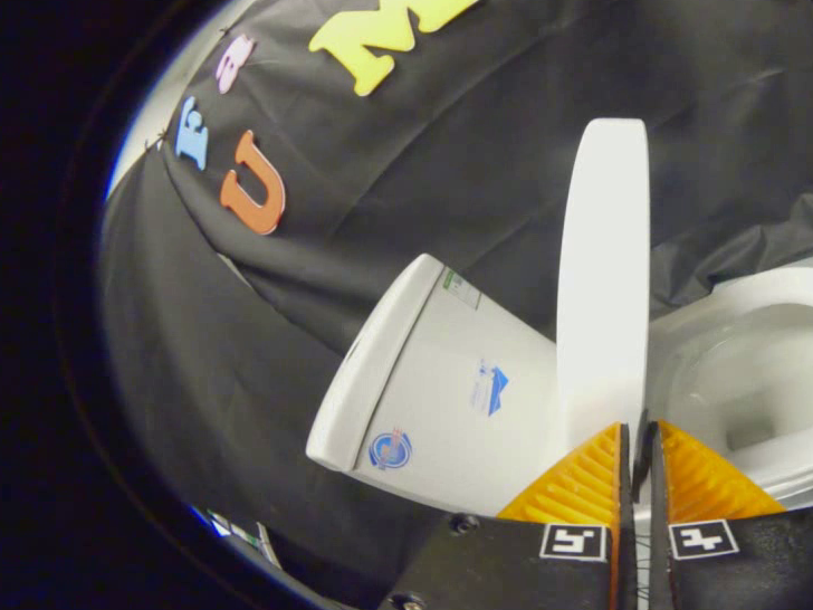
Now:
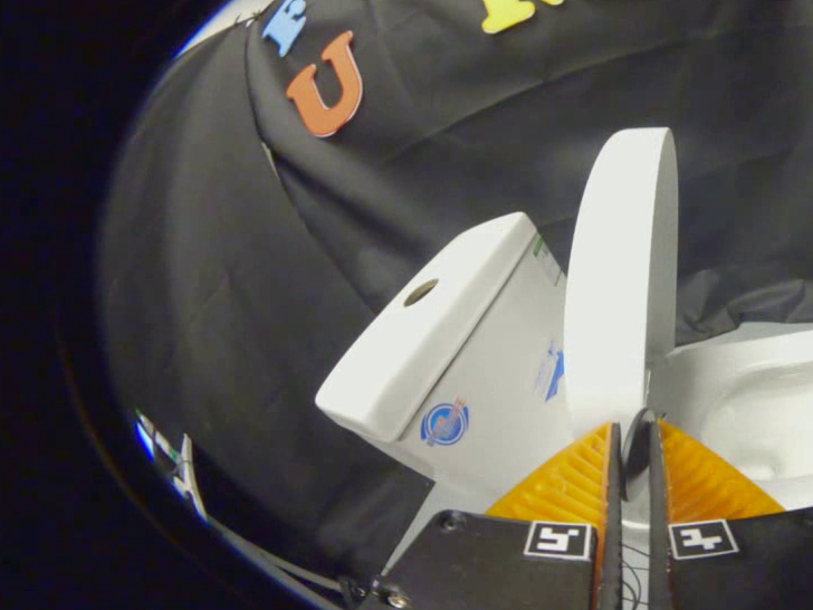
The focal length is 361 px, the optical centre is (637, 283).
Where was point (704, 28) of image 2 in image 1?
[553, 20]
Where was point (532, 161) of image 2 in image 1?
[451, 196]
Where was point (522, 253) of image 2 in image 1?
[429, 290]
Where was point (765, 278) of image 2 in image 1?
[719, 238]
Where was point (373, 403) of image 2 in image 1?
[325, 443]
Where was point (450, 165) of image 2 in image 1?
[384, 223]
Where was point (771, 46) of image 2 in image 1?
[625, 13]
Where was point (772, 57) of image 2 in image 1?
[630, 23]
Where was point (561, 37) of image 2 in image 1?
[428, 76]
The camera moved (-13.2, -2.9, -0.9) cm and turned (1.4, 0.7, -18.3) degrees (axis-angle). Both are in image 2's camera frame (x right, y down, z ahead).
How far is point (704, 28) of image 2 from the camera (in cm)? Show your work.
In image 1: (553, 20)
Lens distortion: too large to triangulate
Estimated depth ≈ 62.6 cm
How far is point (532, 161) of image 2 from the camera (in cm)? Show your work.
In image 1: (451, 196)
Lens distortion: too large to triangulate
Estimated depth ≈ 87.5 cm
